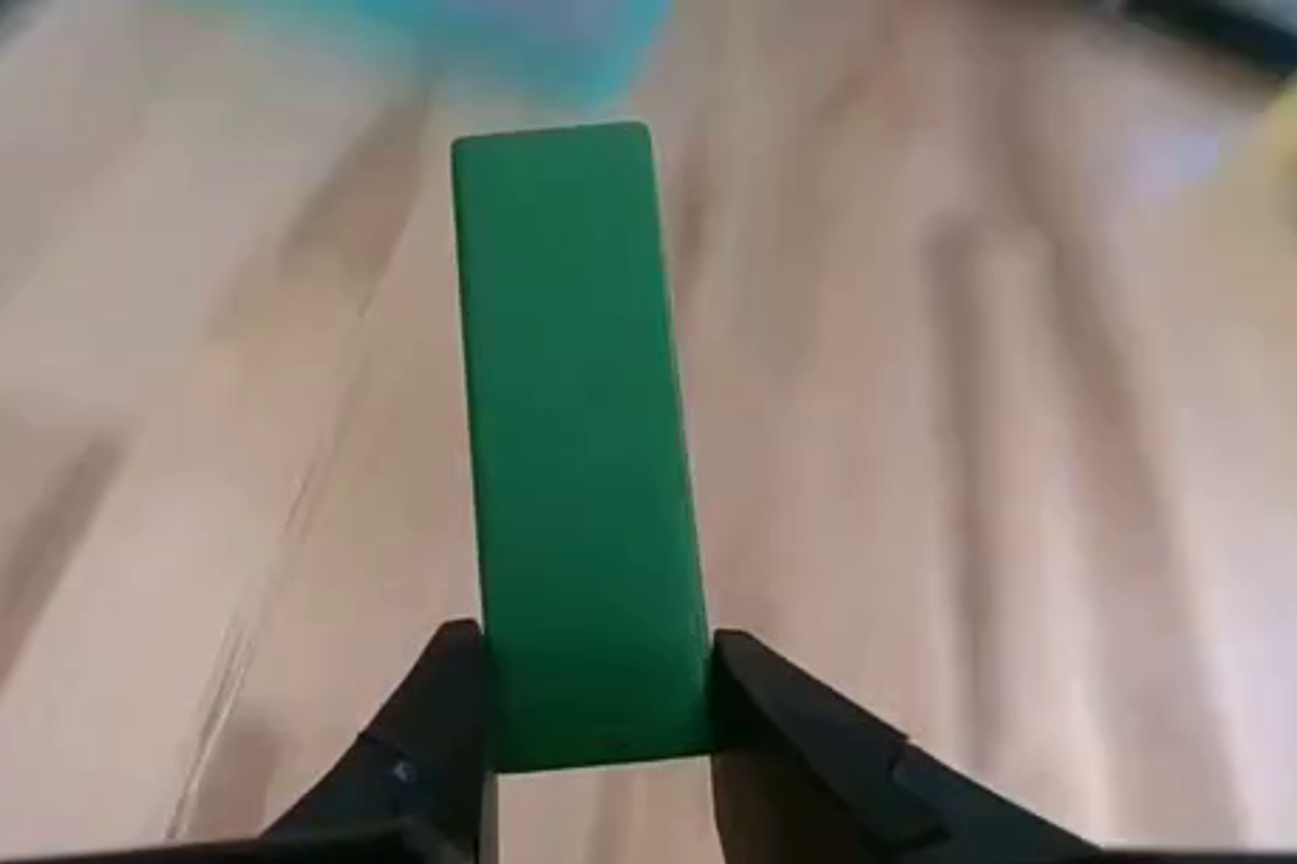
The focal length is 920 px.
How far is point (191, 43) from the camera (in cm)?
27.6
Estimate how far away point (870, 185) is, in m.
0.34
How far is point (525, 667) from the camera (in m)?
0.10
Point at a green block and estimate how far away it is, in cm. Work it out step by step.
Pixel: (584, 511)
Endpoints: (545, 132), (610, 764)
Size in the image = √((610 - 545)² + (764 - 132)²) = 635 px
Real size ≈ 7.3 cm
Distance = focal length × real size / size in the image = 920 × 7.3 / 635 = 10.6 cm
